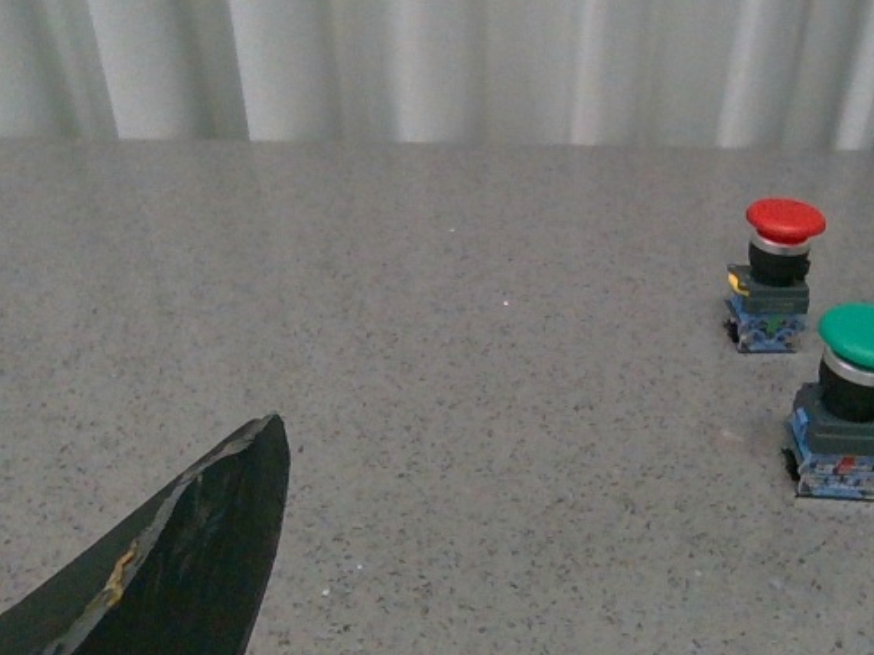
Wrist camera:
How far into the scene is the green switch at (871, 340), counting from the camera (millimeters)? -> around 265 millimeters
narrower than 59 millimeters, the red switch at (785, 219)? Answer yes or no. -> yes
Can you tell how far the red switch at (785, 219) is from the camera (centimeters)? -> around 35.3 centimeters
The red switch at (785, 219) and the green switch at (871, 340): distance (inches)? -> around 4.0 inches
